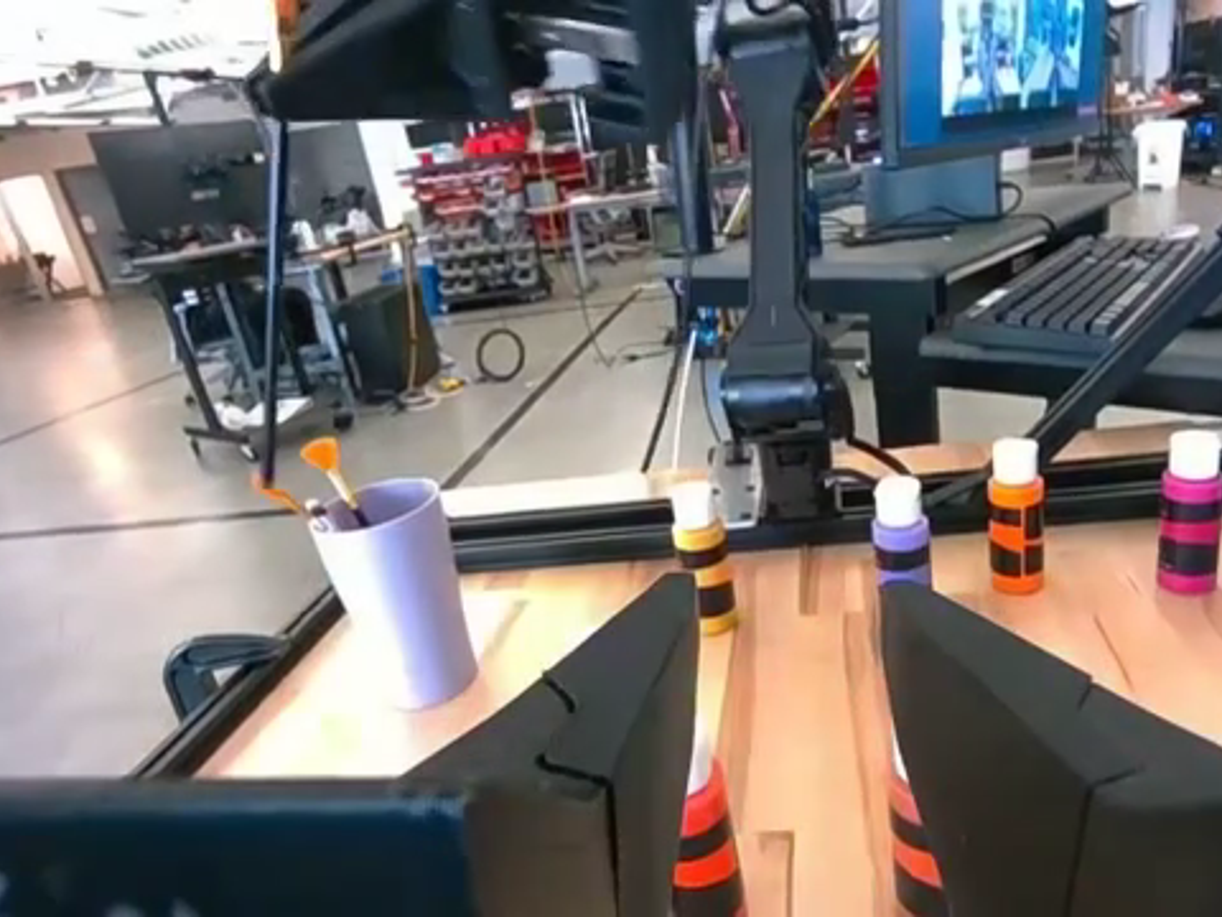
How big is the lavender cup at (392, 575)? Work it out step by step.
Physical size ≈ 14.1 cm
Edge pixels: (369, 487), (428, 706)
Size in pixels = √((428 - 369)² + (706 - 487)²) = 227 px
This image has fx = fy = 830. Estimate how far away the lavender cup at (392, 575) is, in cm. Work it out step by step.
Depth = focal length · physical size / size in pixels = 830 · 14.1 / 227 = 51.6 cm
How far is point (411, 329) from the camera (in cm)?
444.7
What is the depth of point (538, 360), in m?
4.664
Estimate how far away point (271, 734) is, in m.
0.513
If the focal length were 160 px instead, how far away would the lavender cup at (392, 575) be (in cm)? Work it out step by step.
Depth = focal length · physical size / size in pixels = 160 · 14.1 / 227 = 9.9 cm
